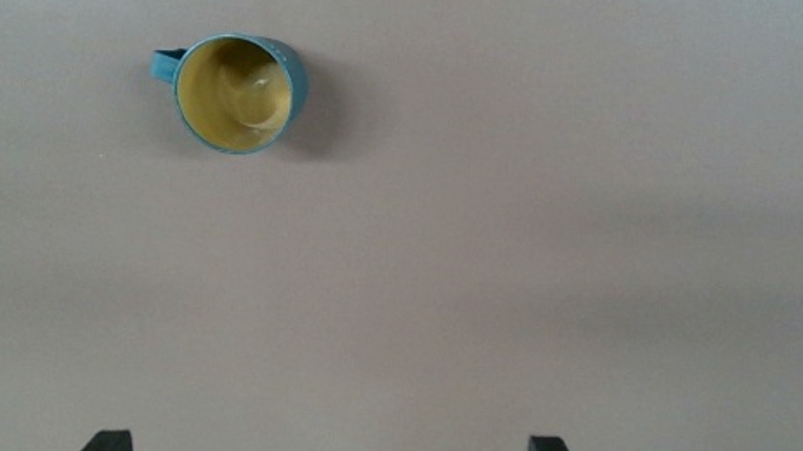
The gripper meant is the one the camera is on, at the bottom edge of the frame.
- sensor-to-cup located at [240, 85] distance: 22 inches
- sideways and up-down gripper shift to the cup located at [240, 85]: Left by 4 inches, up by 4 inches
